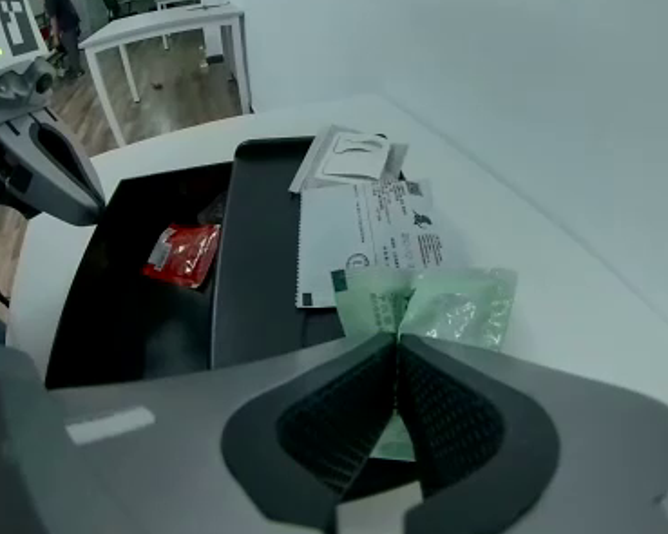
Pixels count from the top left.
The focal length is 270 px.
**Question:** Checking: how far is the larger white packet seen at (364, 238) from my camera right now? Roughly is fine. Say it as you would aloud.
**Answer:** seventeen centimetres

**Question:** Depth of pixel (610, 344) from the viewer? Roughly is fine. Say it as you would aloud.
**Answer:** nineteen centimetres

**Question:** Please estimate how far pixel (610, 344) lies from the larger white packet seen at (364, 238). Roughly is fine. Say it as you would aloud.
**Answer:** twenty-seven centimetres

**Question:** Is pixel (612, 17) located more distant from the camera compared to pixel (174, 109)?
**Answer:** no

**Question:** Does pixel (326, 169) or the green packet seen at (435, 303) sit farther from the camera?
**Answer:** pixel (326, 169)

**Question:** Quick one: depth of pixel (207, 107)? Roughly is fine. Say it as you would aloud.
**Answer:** two hundred centimetres

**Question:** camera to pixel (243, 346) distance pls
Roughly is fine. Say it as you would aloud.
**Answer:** fourteen centimetres

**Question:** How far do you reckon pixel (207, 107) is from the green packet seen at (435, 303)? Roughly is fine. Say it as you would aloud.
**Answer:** two hundred fifty-four centimetres

